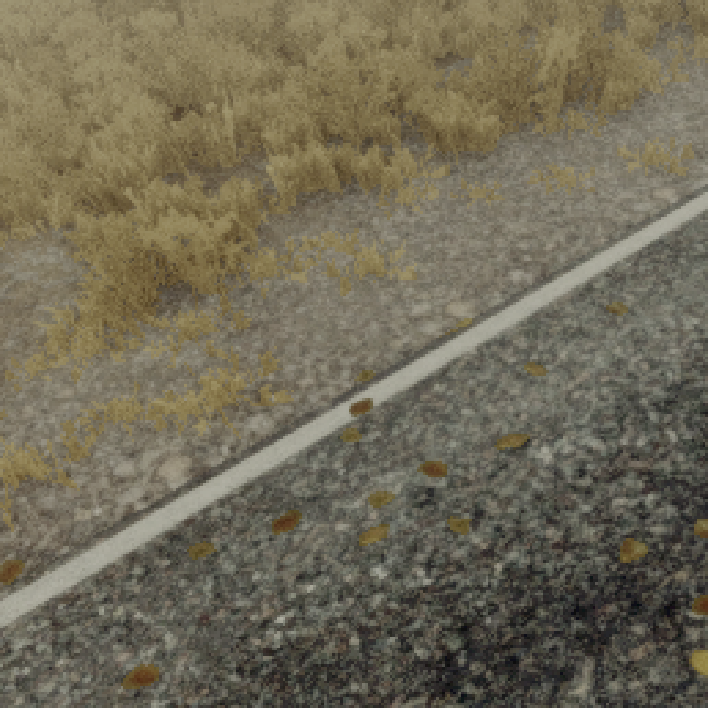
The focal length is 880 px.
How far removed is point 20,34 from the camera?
9.64m

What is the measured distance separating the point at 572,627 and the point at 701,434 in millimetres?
1334

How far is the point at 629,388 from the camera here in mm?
4609

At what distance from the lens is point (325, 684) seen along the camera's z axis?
11.8ft

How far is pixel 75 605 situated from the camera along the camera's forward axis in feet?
14.0

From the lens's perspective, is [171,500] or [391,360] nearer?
[171,500]

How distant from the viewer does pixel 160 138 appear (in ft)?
25.1

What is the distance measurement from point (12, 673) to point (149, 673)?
62cm

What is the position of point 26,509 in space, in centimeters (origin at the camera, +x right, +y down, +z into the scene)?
(-165, 85, 503)

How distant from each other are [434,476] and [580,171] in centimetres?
349

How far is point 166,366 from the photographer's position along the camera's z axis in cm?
578

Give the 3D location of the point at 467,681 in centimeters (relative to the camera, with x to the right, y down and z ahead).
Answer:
(47, 134, 345)

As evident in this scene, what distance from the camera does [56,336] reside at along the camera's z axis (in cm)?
603

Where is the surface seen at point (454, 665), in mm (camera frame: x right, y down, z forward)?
(424, 1298, 3521)

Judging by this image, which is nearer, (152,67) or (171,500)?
(171,500)

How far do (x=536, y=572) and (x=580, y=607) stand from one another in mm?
277

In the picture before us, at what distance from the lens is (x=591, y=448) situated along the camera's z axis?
431 centimetres

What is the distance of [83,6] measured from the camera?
10.5m

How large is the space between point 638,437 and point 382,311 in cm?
210

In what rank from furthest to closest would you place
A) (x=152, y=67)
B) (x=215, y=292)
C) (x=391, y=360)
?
(x=152, y=67)
(x=215, y=292)
(x=391, y=360)

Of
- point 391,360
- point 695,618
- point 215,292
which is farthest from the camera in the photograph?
point 215,292

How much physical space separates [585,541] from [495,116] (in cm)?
415

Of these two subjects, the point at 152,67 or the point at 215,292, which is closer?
the point at 215,292
